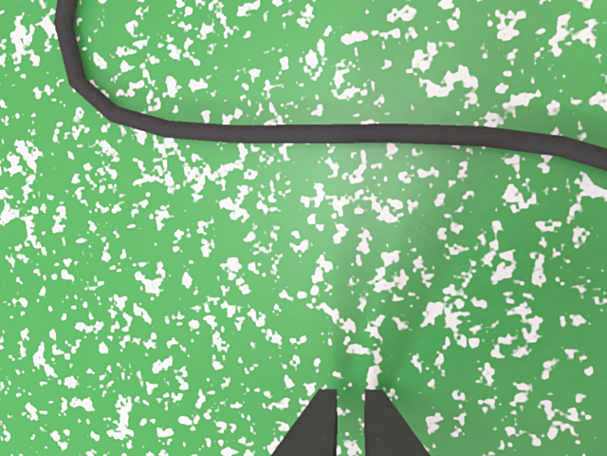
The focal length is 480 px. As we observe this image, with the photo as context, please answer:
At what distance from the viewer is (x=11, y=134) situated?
5.03 inches

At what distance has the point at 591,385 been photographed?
0.093 metres

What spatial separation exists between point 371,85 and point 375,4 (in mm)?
17

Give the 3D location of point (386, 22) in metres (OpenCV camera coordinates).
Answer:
(0.017, -0.043, 0.099)

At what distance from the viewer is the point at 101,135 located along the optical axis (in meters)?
0.120

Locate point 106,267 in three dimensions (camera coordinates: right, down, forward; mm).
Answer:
(-48, 10, 123)

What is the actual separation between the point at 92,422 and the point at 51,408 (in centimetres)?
1.2

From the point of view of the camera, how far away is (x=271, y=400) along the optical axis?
0.113m

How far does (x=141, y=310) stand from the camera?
12.1 centimetres

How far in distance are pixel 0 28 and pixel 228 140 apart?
0.069 meters

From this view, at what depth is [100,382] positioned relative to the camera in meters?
0.126

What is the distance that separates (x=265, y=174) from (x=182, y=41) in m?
0.036

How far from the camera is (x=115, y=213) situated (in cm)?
12.1

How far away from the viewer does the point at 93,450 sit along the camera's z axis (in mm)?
128

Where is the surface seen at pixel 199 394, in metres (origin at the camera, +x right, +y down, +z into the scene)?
(-0.025, 0.040, 0.118)

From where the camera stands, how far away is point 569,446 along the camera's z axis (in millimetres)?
95

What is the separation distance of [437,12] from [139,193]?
0.078 metres
